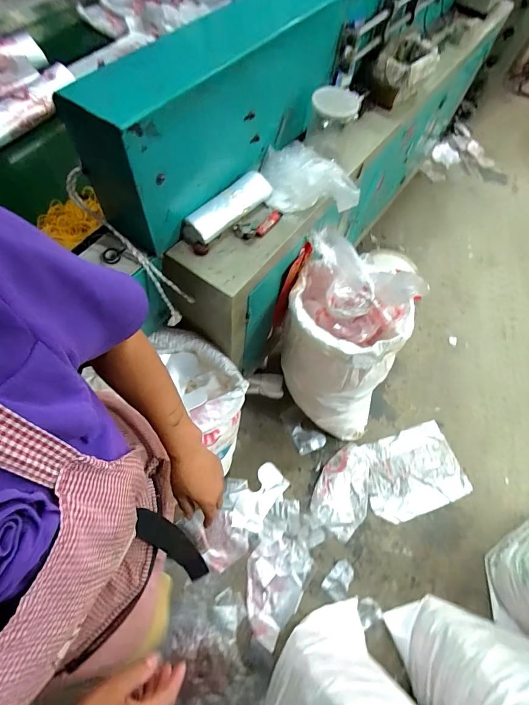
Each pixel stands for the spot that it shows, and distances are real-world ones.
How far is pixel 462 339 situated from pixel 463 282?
322 mm

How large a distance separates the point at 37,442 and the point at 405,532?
1.270 m

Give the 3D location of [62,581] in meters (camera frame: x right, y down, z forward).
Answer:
(-0.125, 0.142, 0.214)

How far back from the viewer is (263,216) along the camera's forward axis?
2.384 ft

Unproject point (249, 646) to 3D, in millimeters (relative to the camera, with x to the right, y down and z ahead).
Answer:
(-43, 847, 994)

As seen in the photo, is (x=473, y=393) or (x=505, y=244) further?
(x=505, y=244)

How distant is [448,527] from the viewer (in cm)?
117.3

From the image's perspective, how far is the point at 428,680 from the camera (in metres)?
0.911

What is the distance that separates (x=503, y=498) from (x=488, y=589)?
0.301 meters

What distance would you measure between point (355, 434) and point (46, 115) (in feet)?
4.408

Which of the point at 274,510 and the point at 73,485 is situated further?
the point at 274,510

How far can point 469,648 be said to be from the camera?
2.825 ft

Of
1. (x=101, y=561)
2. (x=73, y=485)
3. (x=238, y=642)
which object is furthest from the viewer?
(x=238, y=642)

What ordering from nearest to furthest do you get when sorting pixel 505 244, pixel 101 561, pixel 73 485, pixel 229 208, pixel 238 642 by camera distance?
pixel 73 485 → pixel 101 561 → pixel 229 208 → pixel 238 642 → pixel 505 244

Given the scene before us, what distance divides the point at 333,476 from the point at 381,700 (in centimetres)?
59.5

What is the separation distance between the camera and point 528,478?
1284 mm

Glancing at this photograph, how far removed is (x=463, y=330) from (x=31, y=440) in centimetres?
167.9

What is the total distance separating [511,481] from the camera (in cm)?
131.0

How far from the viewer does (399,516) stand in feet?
3.878

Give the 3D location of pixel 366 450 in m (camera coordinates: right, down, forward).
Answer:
(0.376, 0.358, 1.267)

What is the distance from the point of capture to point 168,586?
0.715 metres

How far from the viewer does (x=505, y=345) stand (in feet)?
4.967

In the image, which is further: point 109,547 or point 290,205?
point 290,205
